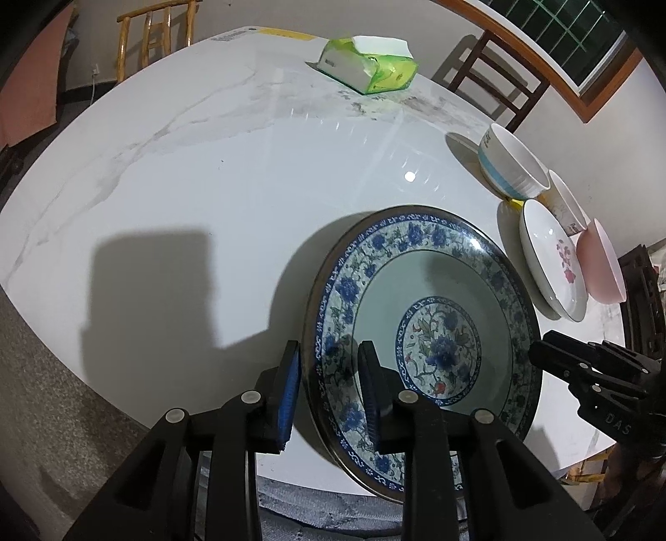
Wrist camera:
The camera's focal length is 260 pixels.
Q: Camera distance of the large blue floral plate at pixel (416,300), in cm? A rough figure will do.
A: The camera sees the large blue floral plate at pixel (416,300) at a depth of 16 cm.
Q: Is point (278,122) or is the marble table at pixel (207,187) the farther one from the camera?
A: Between the marble table at pixel (207,187) and point (278,122), the one that lies farther from the camera is point (278,122).
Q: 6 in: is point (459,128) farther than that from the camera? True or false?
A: True
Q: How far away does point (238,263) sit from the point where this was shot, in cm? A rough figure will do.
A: Point (238,263) is at a depth of 15 cm.
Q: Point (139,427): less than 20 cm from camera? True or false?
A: True
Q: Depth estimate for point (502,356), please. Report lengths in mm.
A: From the lens, point (502,356) is about 161 mm away.
